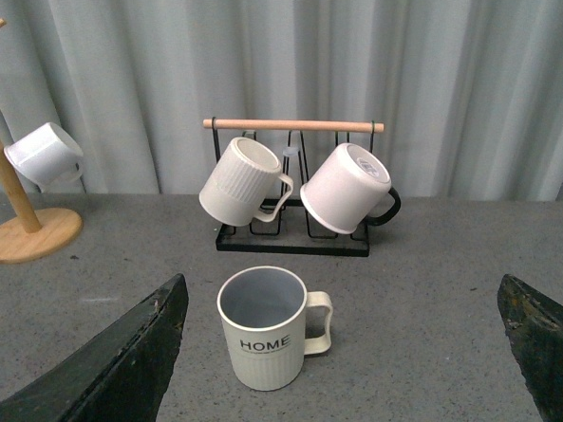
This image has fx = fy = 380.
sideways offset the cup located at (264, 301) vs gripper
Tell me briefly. Close to 5.2 cm to the left.
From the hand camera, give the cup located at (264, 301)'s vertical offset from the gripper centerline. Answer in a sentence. The cup located at (264, 301) is 23.1 cm down.
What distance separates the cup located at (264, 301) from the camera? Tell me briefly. Roughly 40.9 cm.
